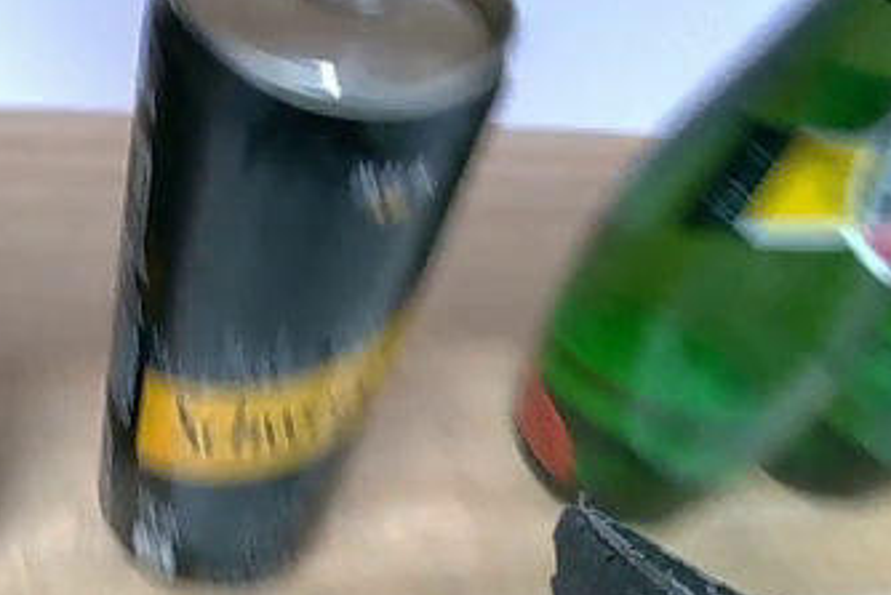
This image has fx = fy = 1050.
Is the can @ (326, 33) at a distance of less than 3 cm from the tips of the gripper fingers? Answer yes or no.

No

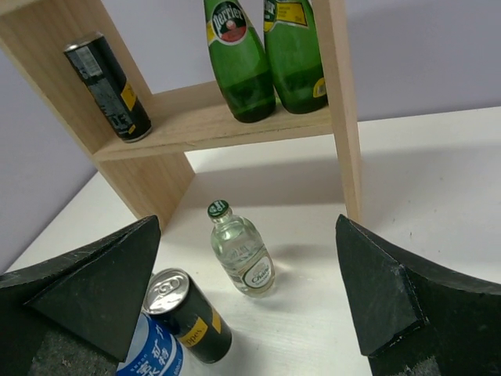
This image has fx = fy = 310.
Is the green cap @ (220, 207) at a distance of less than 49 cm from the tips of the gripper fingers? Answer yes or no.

Yes

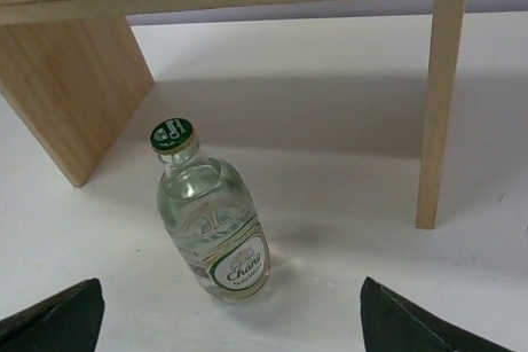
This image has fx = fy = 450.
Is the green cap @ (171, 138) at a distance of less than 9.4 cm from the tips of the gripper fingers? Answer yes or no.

No

